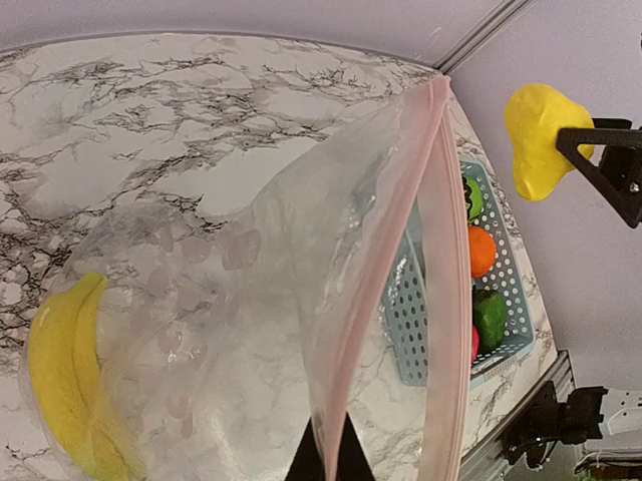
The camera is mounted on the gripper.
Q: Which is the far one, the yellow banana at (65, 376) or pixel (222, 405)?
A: pixel (222, 405)
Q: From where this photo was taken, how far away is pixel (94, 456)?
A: 210 millimeters
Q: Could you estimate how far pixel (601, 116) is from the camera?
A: 462 millimeters
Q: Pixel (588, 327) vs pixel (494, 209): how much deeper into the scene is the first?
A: 83 millimeters
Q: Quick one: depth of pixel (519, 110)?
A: 191 millimeters
